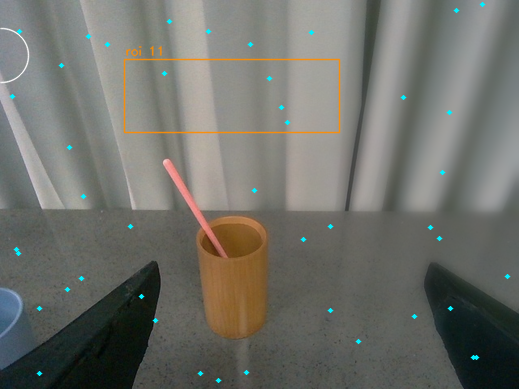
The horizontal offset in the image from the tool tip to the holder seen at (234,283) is 4 cm left.
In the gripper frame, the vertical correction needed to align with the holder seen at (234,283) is 18 cm down.
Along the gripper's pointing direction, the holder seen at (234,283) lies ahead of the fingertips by 17 cm.
